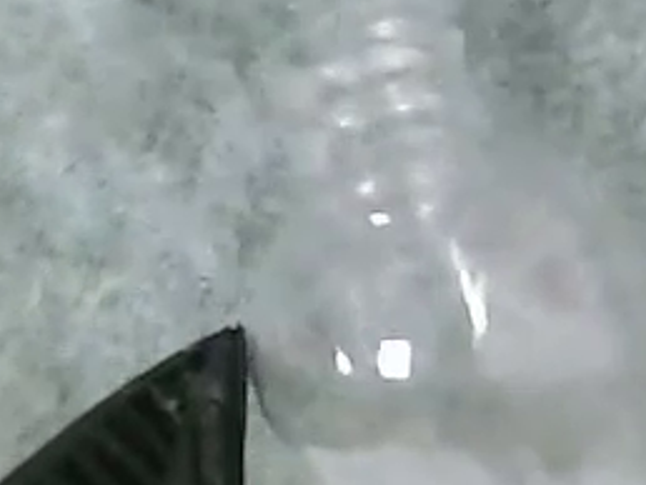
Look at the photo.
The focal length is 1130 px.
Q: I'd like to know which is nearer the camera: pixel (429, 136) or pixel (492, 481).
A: Pixel (429, 136)
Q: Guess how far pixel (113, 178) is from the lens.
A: Roughly 13.8 centimetres
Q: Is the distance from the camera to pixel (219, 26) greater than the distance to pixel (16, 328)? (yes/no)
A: No
